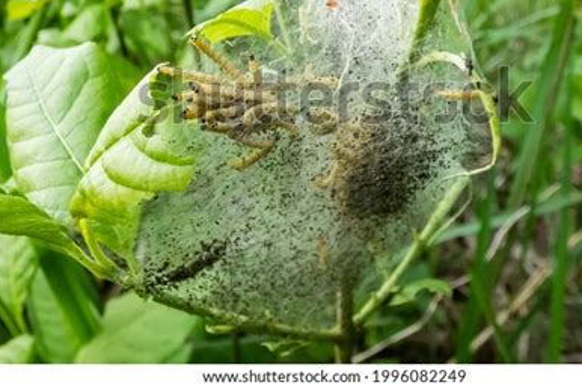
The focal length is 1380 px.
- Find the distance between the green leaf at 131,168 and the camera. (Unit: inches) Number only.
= 11.5
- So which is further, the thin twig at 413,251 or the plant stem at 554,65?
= plant stem
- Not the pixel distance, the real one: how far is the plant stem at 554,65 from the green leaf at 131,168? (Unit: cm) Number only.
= 21.7
